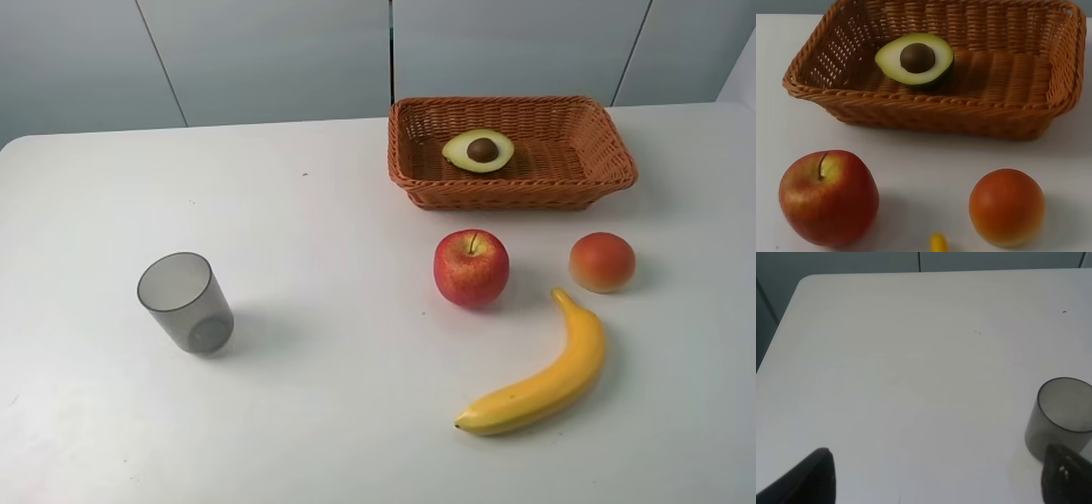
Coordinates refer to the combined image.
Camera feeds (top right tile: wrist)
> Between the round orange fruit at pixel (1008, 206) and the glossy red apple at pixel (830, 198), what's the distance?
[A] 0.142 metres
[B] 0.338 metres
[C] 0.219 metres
[A] 0.142 metres
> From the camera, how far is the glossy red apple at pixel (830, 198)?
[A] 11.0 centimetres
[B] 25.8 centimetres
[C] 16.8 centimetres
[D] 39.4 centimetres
[D] 39.4 centimetres
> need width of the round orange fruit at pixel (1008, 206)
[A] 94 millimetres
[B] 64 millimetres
[B] 64 millimetres
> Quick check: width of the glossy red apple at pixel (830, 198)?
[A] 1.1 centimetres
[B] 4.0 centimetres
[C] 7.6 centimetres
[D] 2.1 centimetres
[C] 7.6 centimetres
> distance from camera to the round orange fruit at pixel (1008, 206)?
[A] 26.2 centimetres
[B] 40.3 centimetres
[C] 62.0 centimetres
[B] 40.3 centimetres
